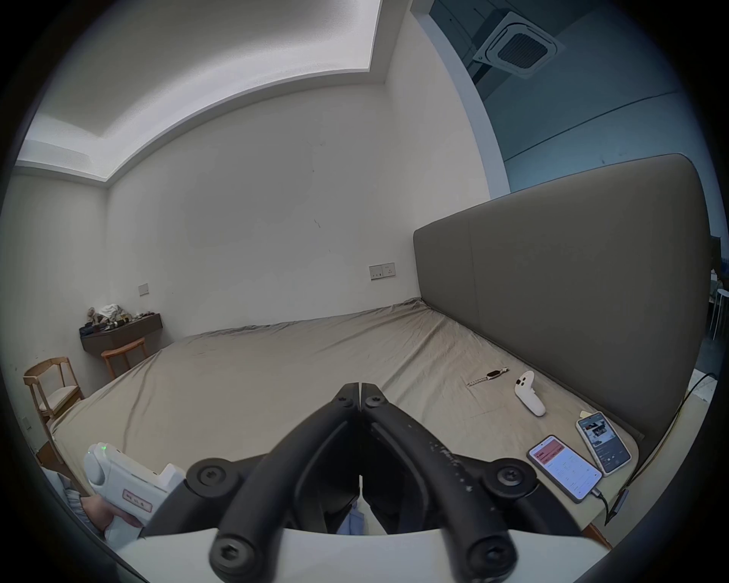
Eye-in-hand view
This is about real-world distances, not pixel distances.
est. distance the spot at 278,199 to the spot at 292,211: 0.14 m.
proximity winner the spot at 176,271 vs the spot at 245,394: The spot at 245,394.
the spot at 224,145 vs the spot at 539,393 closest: The spot at 539,393.
